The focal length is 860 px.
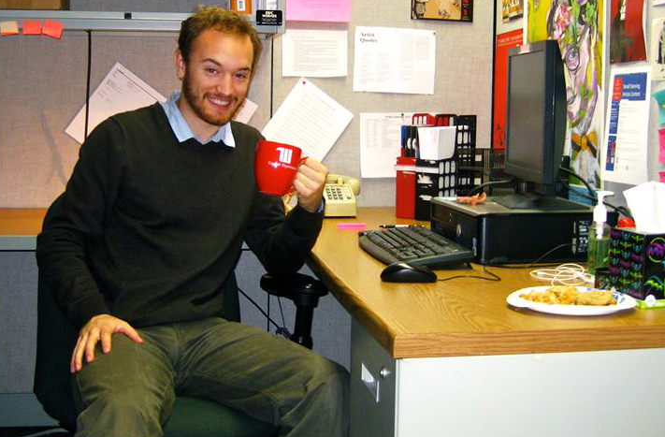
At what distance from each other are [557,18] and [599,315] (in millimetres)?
1195

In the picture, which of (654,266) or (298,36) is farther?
(298,36)

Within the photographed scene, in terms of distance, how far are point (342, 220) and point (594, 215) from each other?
969mm

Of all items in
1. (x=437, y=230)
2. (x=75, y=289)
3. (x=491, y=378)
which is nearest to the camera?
(x=491, y=378)

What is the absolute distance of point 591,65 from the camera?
2.09 metres

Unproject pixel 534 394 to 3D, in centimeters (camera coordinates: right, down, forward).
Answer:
(29, 26, 126)

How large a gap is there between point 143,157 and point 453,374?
35.2 inches

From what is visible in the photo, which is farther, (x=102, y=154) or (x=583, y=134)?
(x=583, y=134)

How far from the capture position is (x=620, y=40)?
76.4 inches

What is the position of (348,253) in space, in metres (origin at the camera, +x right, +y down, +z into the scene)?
(0.04, 0.08, 1.90)

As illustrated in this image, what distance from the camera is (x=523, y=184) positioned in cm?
217

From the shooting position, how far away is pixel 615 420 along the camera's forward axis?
1281 mm

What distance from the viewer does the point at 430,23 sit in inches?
108

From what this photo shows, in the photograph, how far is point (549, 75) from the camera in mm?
1723

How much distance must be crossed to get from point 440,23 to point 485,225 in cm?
121

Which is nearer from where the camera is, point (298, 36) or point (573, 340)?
point (573, 340)

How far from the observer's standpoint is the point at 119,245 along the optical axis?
1.81 m

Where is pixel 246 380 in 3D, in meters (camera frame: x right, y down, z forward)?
(-0.16, 0.31, 1.66)

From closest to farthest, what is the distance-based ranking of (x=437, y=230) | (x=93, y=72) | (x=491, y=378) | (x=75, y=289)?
(x=491, y=378), (x=75, y=289), (x=437, y=230), (x=93, y=72)

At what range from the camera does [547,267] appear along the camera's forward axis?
5.73 feet

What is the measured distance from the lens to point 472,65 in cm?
279

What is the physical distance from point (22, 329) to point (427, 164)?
1.34m

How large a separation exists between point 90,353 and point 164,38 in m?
1.34
